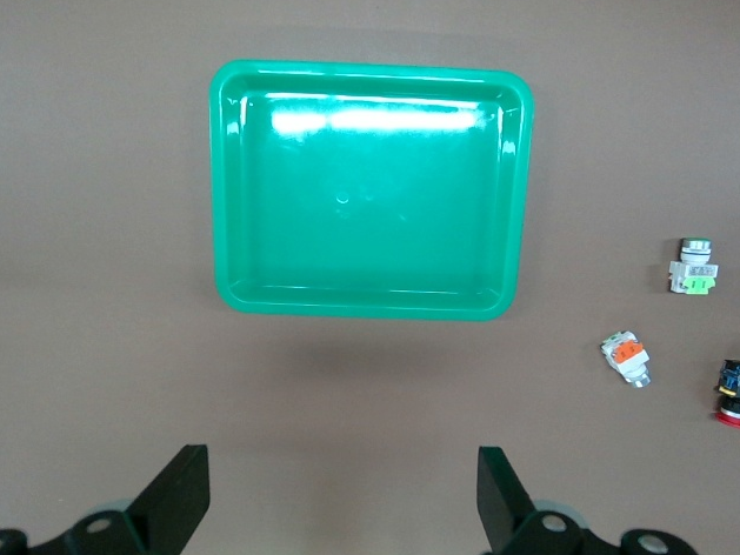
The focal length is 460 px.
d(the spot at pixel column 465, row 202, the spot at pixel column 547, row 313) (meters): 0.17
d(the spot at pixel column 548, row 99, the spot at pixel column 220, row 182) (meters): 0.36
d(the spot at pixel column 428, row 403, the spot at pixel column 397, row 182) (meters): 0.27
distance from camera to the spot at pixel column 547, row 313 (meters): 0.54
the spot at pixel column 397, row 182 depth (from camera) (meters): 0.51
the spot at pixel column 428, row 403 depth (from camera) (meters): 0.56
